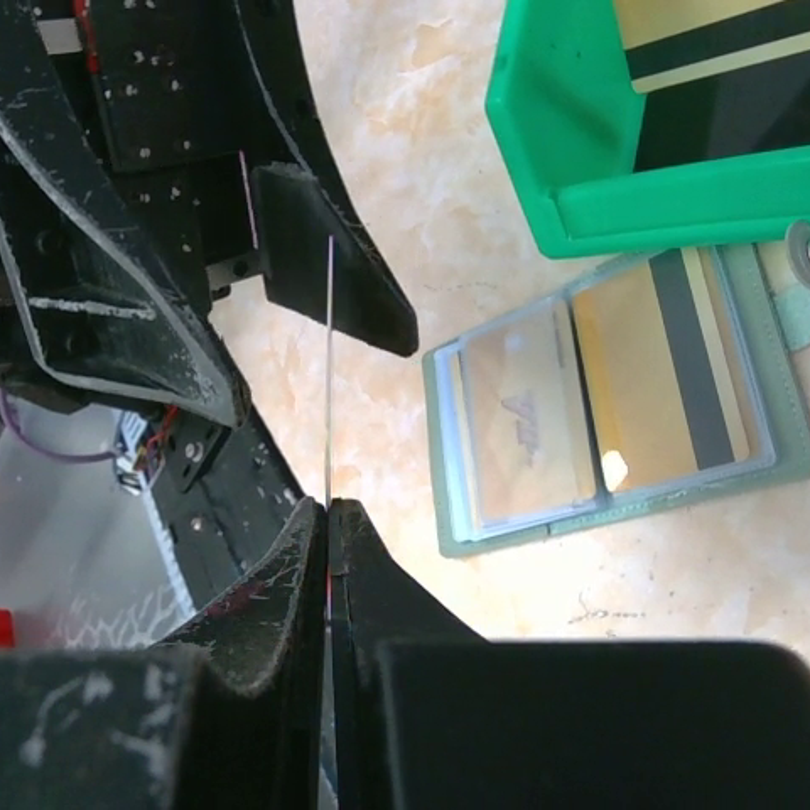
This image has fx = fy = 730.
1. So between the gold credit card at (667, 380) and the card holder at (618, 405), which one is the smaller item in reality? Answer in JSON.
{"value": "gold credit card"}
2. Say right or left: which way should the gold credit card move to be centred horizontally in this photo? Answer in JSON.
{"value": "left"}
